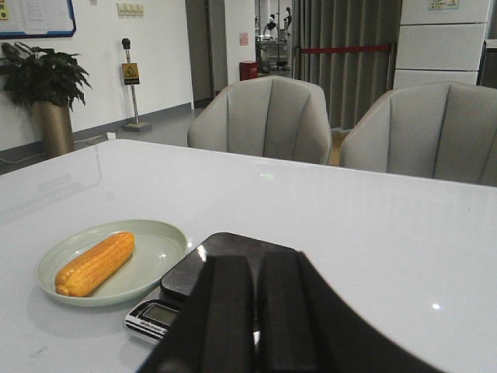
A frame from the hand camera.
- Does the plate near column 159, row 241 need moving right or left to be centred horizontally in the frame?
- right
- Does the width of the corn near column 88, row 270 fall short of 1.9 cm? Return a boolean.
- false
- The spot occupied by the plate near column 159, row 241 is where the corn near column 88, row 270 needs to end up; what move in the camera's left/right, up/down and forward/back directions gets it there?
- right: 6.0 cm, up: 1.5 cm, forward: 11.8 cm
